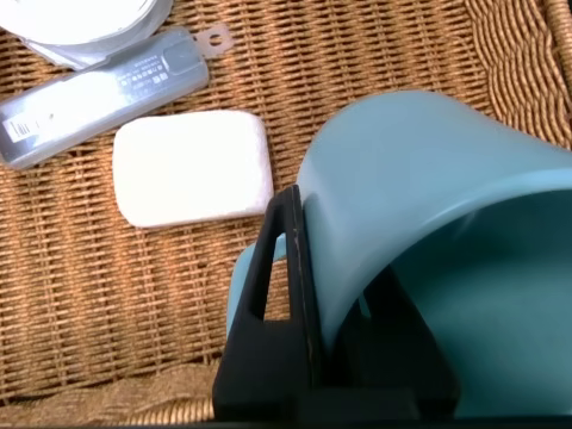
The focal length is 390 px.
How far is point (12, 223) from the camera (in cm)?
22.1
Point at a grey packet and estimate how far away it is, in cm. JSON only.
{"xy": [93, 98], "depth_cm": 21.7}
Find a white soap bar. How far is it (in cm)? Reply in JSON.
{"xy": [192, 167], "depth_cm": 20.6}
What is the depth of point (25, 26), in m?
0.19
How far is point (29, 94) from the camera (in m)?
0.21
